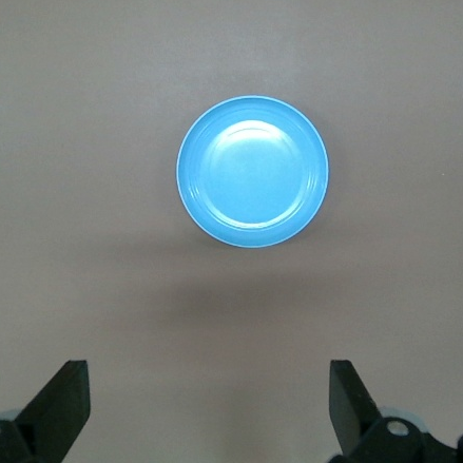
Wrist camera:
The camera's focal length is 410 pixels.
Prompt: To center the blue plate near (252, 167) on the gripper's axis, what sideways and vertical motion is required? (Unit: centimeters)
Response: Right by 3.1cm, up by 9.1cm

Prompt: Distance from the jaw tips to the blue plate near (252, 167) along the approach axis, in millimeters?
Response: Approximately 393mm

